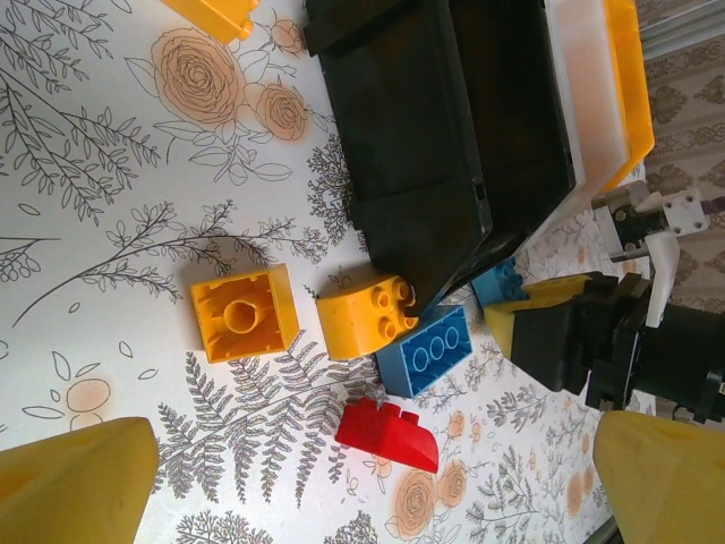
1. The gripper should back off from the black shallow plastic tray @ (442, 85); which way should it move sideways?
left
2. Which side of the gripper jaws is the blue brick @ (419, 357) on in the image, right or left?
right
3. The blue brick @ (419, 357) doesn't move. Which direction in the frame, up or down, does the black shallow plastic tray @ (442, 85) have to travel to reach it?
down
4. With respect to the picture, does the red lego @ (386, 433) head down or up to reach the black shallow plastic tray @ (442, 85)?
up
